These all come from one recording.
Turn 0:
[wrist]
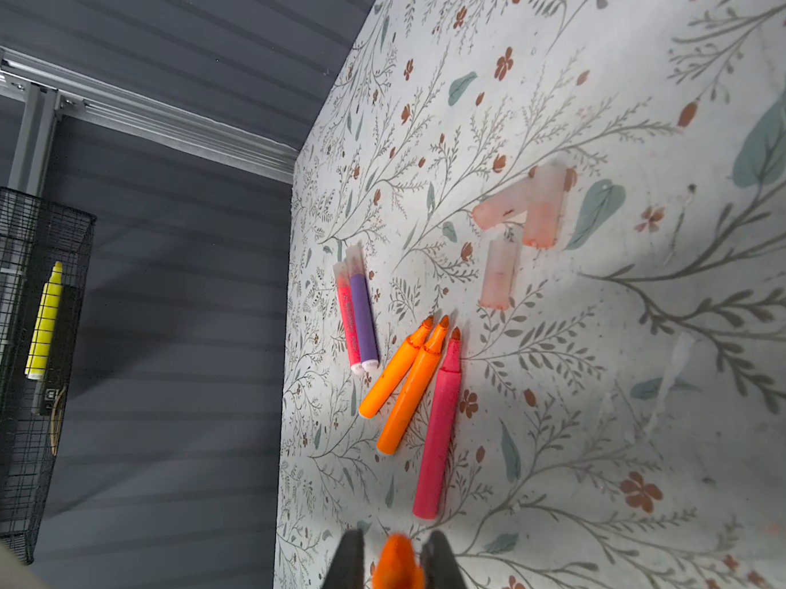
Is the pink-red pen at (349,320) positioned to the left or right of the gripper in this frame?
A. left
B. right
A
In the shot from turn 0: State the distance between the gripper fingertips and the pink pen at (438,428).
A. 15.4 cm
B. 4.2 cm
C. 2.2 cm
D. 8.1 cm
A
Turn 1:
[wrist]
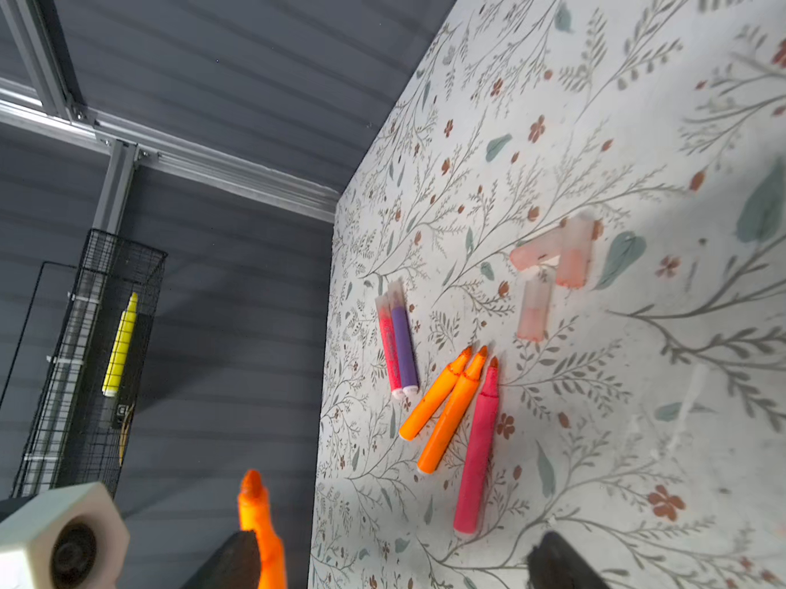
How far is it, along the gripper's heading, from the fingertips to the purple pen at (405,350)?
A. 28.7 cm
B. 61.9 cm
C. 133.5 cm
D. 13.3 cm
A
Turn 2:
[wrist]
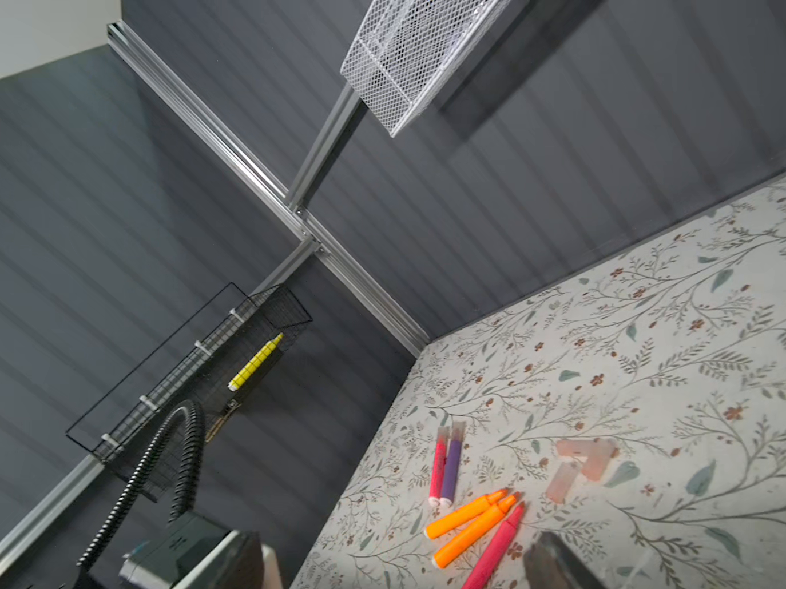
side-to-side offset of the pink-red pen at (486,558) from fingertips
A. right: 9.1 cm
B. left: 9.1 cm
A
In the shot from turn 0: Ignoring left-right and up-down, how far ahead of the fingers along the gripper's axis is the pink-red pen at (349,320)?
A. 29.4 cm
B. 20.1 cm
A
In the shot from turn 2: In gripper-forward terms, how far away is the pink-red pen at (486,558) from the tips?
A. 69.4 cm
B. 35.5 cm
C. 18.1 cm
C
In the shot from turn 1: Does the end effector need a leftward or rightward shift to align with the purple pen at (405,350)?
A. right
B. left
A
